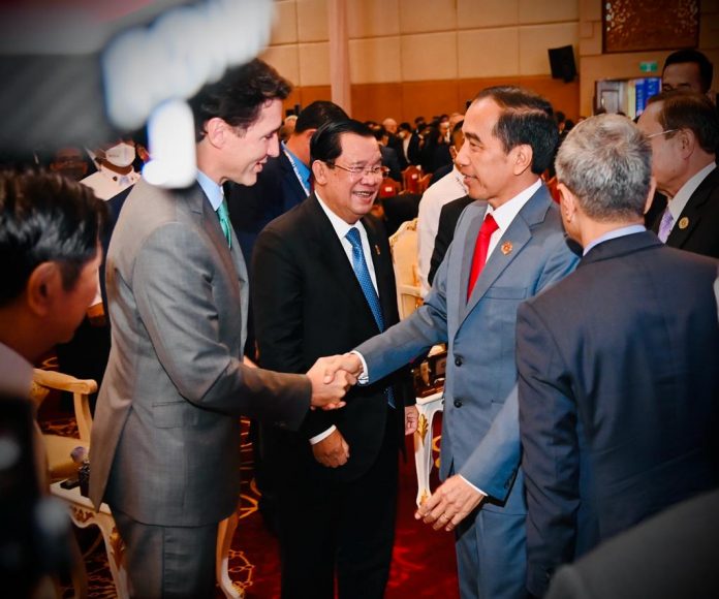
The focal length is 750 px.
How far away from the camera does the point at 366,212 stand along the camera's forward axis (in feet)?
7.81

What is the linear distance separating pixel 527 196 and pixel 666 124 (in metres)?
0.97

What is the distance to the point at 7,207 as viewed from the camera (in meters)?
1.17

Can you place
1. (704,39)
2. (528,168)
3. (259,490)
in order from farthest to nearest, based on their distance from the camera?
(704,39), (259,490), (528,168)

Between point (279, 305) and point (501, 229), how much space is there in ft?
2.23

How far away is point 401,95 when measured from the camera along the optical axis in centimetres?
1382

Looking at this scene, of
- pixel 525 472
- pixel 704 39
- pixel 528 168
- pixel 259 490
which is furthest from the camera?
pixel 704 39

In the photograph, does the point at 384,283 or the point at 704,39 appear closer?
the point at 384,283

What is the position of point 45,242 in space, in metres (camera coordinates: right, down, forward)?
(-0.50, -0.09, 1.19)

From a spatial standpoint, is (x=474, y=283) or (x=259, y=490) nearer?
(x=474, y=283)

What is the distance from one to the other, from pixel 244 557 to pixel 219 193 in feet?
6.36

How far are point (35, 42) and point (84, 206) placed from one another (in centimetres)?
1162

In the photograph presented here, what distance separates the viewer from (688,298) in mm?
1546

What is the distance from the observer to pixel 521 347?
163cm

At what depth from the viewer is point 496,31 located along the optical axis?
40.8ft

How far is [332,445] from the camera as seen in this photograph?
224 cm

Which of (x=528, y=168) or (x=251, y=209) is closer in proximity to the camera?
(x=528, y=168)

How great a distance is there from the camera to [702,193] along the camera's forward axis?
267cm

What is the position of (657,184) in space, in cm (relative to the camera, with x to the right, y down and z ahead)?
(112, -43, 283)

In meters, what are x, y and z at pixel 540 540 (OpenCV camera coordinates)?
(0.40, 0.53, 1.64)

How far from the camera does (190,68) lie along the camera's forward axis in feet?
6.41

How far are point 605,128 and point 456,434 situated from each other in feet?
3.04

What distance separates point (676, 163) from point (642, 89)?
30.9ft
